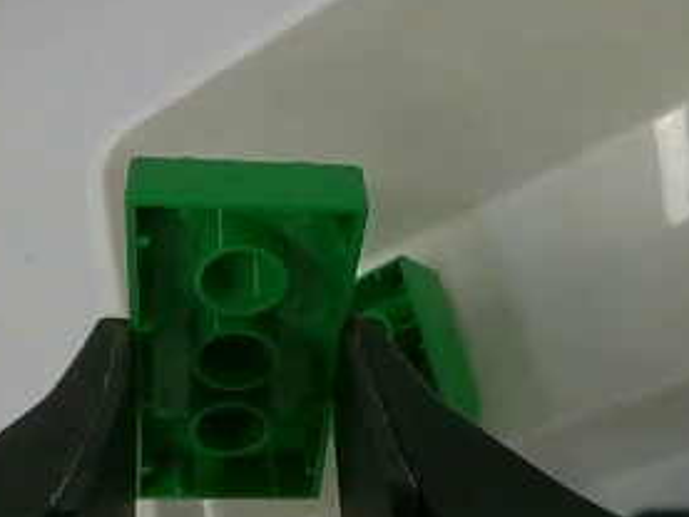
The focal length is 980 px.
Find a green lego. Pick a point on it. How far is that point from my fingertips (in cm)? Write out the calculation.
Where the fingertips would meet: pixel (243, 343), depth ≈ 14.9 cm
Green lego: pixel (240, 249), depth ≈ 12.8 cm
Ahead = object depth − fingertip depth = 12.8 − 14.9 = -2.1 cm
Right of the fingertips ≈ 0.0 cm
Down from the fingertips ≈ -1.5 cm
Total distance = √(ahead² + right² + down²) = √((-2.1)² + 0.0² + (-1.5)²) = 2.6 cm
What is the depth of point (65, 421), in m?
0.099
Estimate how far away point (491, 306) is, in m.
0.249
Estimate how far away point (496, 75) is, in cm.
21.7
